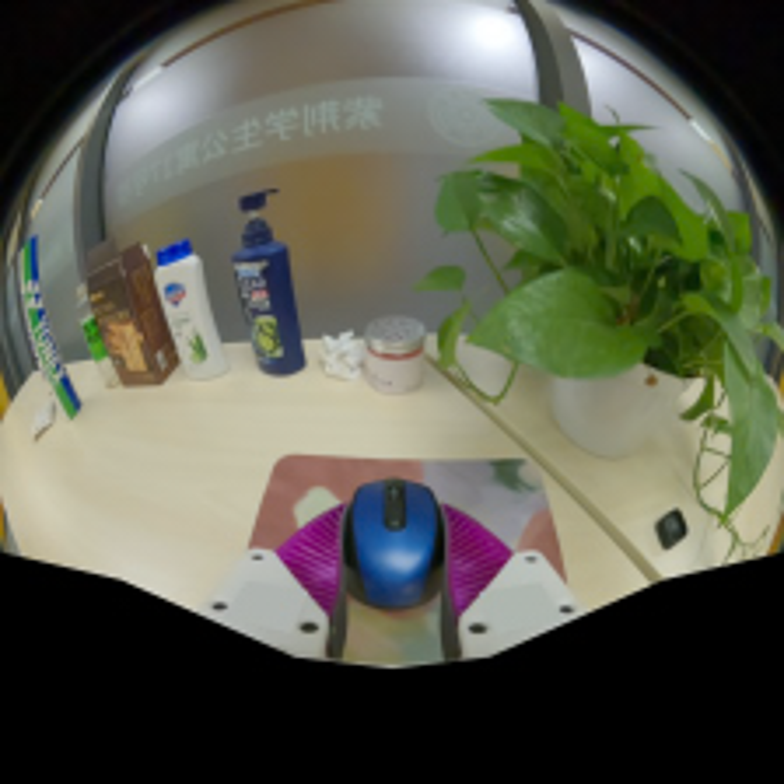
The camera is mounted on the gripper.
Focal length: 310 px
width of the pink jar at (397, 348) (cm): 6.2
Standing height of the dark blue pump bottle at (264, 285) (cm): 19.4
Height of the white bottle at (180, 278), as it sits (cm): 19.0
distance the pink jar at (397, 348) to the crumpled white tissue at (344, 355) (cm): 8.8
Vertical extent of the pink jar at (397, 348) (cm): 7.0
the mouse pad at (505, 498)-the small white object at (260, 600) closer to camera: small white object
